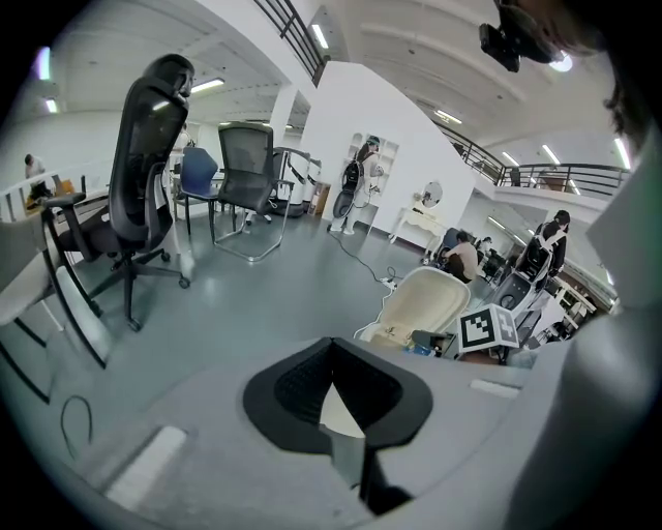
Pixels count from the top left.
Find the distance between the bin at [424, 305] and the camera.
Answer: 36.0 centimeters
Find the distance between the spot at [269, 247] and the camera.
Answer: 145.3 centimeters
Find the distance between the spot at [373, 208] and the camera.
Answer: 324.4 centimeters
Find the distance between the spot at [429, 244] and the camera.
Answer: 318.6 centimeters
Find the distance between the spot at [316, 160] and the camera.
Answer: 272.1 centimeters
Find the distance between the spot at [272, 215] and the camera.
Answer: 232.3 centimeters
